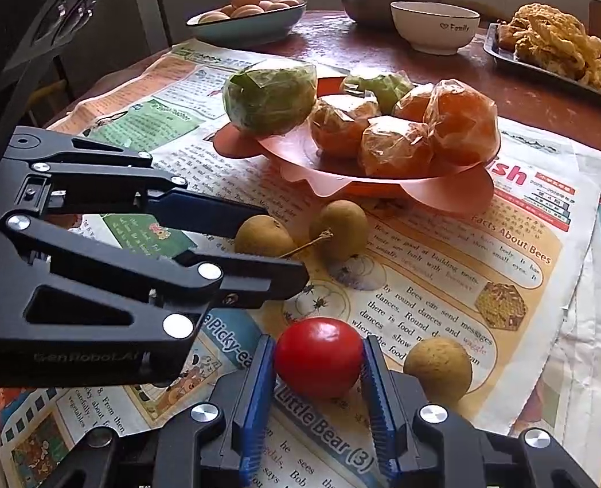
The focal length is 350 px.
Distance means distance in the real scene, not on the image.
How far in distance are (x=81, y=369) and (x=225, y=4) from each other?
3.933 feet

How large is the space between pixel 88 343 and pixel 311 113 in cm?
17.5

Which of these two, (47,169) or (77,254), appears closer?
(77,254)

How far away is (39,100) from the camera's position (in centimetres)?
82.7

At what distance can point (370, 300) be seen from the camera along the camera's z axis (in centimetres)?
14.4

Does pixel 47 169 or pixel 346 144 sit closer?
pixel 47 169

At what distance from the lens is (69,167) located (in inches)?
4.54

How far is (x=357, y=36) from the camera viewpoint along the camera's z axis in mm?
446

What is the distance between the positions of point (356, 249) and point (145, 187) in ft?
0.316

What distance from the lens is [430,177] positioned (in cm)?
16.5

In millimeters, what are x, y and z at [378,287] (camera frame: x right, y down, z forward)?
(34, 19, 148)

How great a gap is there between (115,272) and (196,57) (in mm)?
416

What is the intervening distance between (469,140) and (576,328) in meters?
0.100

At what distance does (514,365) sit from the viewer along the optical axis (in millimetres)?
114

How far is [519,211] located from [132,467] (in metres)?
0.206

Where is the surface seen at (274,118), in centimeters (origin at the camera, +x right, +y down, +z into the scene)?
(-1.4, -6.5, 17.4)

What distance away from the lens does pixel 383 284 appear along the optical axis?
149 millimetres

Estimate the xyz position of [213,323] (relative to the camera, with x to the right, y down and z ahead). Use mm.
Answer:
(-37, 34, 145)

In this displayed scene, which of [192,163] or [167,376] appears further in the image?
[192,163]

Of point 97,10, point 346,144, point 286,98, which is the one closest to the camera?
point 286,98

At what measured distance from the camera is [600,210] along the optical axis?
6.50 inches

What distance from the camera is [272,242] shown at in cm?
14.6

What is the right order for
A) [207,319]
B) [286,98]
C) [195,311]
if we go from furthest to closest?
[286,98] → [207,319] → [195,311]
